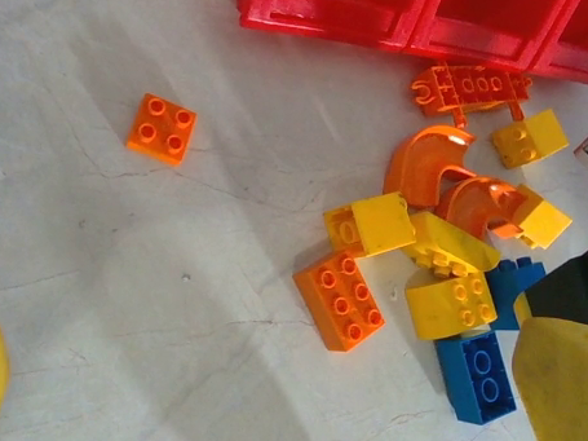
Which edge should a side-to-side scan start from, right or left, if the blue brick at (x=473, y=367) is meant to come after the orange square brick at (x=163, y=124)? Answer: Left.
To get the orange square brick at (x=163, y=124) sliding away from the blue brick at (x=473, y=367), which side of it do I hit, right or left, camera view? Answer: Right.
